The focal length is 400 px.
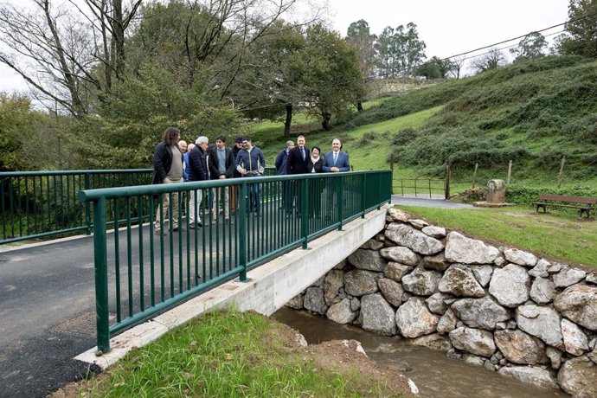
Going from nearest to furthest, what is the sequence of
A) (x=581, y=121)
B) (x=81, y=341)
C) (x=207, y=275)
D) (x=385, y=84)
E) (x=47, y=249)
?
(x=81, y=341)
(x=207, y=275)
(x=47, y=249)
(x=581, y=121)
(x=385, y=84)

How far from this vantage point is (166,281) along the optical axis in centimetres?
430

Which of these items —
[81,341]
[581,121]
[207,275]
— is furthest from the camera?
[581,121]

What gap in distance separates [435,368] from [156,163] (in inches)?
275

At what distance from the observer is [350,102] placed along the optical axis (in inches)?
1769

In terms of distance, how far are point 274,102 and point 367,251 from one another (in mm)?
27228

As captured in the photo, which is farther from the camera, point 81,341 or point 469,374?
point 469,374

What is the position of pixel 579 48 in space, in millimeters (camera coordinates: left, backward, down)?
(-27786, -39469, -14942)

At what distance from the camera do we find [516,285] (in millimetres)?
9070

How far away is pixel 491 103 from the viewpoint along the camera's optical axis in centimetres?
3167

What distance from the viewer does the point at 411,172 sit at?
86.1 feet

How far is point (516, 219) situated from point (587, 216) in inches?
114

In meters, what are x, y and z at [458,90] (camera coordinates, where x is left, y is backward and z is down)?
(-16.81, -42.00, -11.44)

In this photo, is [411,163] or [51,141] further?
[411,163]

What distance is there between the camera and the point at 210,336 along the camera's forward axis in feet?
10.3

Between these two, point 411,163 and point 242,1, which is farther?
point 411,163

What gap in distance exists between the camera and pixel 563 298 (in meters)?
8.41

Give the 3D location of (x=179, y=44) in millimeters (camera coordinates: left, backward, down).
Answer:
(6083, -20391, -7896)

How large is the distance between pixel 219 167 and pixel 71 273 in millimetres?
3854

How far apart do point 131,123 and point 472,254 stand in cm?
1072

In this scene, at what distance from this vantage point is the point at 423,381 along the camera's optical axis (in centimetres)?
784

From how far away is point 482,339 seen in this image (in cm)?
900

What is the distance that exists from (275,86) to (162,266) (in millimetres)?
27404
